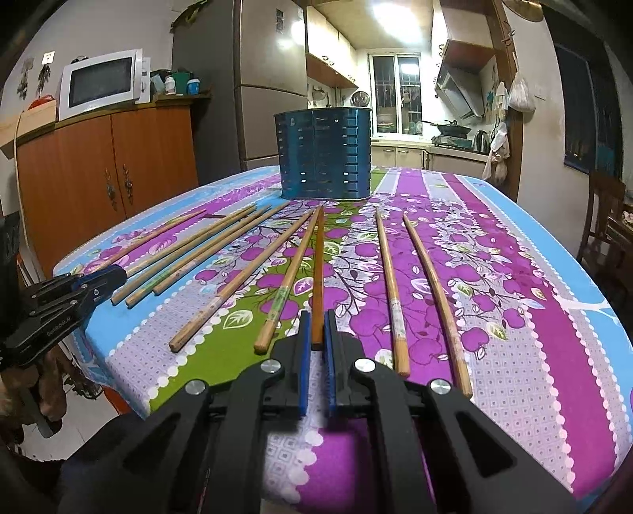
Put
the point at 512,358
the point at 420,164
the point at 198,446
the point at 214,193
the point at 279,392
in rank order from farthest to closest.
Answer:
the point at 420,164, the point at 214,193, the point at 512,358, the point at 279,392, the point at 198,446

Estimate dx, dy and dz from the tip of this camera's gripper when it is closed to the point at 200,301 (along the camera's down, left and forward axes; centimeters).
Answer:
(-0.8, 8.4, 2.8)

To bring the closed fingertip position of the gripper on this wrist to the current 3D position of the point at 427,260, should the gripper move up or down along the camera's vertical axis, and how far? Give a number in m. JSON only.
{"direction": "up", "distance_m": 0.037}

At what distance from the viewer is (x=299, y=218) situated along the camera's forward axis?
29.1cm

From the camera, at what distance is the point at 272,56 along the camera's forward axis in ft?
2.839

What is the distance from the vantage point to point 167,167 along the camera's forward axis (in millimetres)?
843

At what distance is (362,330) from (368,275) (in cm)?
5.6

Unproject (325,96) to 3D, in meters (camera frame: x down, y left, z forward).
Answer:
(-2.234, -0.108, 2.729)

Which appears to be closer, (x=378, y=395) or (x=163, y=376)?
(x=378, y=395)

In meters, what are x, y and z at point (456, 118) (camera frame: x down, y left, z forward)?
(-1.879, -1.816, 2.390)

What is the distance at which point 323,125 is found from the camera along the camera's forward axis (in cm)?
30.1

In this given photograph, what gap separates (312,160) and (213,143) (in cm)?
91.8

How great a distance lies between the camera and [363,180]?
339 millimetres

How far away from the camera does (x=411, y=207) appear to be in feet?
1.045

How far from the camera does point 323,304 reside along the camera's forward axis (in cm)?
15.0

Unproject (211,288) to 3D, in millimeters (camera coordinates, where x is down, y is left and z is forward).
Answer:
(20, 81, 171)

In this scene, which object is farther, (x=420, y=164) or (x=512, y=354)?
(x=420, y=164)

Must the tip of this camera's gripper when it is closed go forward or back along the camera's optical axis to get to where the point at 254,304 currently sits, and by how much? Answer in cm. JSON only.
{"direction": "forward", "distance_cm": 2.4}

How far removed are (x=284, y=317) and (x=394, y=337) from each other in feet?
0.213

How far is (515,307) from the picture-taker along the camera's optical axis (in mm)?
125

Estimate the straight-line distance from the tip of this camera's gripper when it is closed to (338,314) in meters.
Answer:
0.017

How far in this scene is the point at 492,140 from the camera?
1.353 metres

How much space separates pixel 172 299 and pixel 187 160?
103.9cm

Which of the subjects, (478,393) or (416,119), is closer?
(478,393)

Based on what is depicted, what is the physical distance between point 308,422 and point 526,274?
211 millimetres

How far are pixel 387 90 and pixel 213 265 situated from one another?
385.0 cm

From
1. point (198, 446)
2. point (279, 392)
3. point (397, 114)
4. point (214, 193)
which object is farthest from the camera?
point (397, 114)
